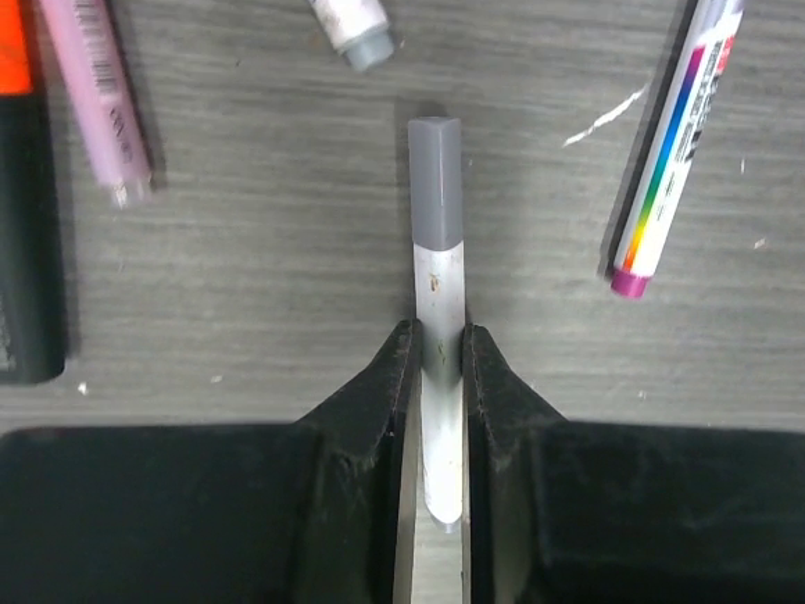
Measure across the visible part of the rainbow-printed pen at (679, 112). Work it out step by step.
Actual span: about 1.0 cm
Endpoints: (664, 107), (706, 121)
Span in pixels = sqrt((706 - 664)^2 + (121 - 107)^2) = 44 px
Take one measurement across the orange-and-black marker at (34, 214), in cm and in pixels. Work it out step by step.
Actual span: about 8.8 cm
Endpoints: (34, 14), (34, 382)
Span in pixels = 382 - 14 = 368 px
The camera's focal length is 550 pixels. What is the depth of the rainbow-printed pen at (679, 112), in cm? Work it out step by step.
Depth = focal length * actual span / span in pixels = 550 * 1.0 / 44 = 12.5 cm
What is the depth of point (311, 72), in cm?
12.6
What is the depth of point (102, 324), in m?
0.145
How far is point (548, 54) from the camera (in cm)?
13.0
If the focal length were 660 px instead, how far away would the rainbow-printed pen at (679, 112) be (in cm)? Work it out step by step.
Depth = focal length * actual span / span in pixels = 660 * 1.0 / 44 = 15.0 cm
